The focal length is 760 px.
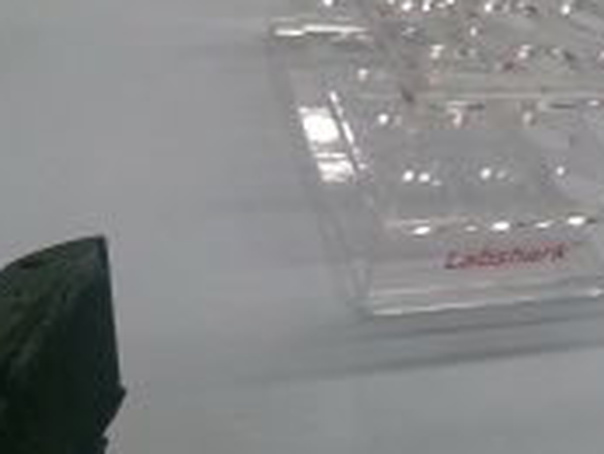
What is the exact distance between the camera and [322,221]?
23.8 cm

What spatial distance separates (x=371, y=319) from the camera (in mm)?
210

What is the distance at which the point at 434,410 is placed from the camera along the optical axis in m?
0.19

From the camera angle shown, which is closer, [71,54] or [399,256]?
[399,256]

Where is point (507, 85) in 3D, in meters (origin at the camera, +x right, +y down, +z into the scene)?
(0.047, -0.032, 0.172)

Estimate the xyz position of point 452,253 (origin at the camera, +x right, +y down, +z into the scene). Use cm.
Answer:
(4.0, 0.7, 20.1)

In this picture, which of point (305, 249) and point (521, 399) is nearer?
point (521, 399)

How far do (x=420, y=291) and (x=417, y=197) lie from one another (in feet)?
0.11

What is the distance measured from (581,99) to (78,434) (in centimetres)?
13.6

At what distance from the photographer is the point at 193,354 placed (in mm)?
195

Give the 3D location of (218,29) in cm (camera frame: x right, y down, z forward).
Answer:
(-3.4, -8.1, 31.8)

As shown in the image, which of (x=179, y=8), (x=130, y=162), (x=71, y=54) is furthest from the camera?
(x=179, y=8)

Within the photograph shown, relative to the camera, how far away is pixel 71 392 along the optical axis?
8.3cm

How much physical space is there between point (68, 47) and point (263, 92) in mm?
77

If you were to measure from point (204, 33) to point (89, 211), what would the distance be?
0.11 meters

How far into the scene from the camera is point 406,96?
16.5cm

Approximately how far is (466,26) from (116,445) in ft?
0.43

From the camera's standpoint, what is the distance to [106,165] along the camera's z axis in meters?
0.25

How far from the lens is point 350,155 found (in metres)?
0.26

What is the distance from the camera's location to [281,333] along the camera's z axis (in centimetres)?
20.3

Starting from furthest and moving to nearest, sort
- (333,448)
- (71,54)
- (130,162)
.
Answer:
(71,54) > (130,162) > (333,448)

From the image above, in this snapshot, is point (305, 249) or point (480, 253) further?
point (305, 249)

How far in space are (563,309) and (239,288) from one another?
0.313 feet
